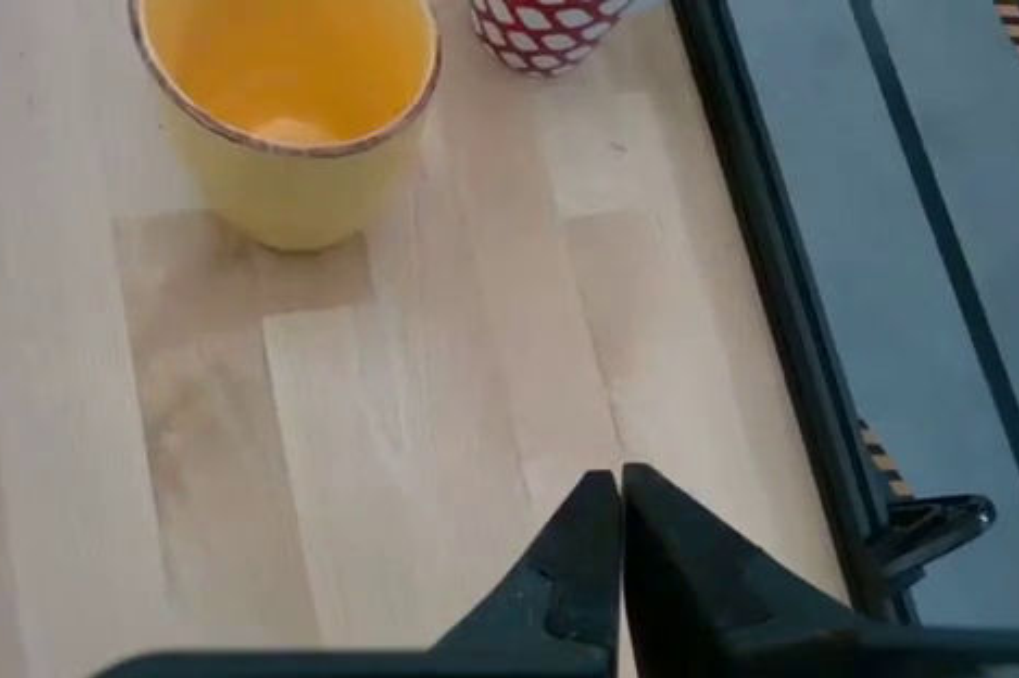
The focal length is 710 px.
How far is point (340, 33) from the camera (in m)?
0.250
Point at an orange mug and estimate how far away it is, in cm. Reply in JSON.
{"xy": [296, 79], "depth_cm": 27.7}
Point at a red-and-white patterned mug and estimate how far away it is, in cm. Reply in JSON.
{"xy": [537, 33], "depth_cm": 31.4}
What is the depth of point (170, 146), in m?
0.284
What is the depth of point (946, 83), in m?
1.729
